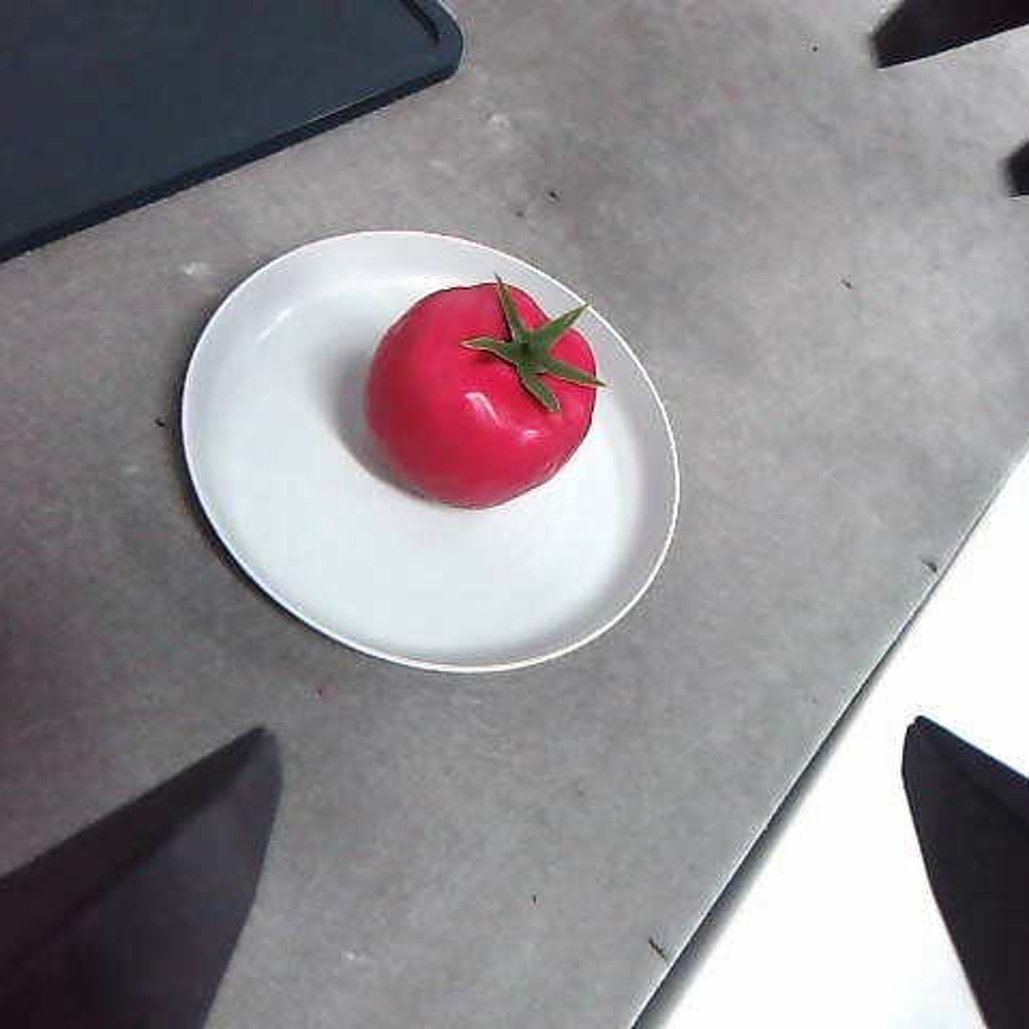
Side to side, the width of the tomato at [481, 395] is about 78 mm.
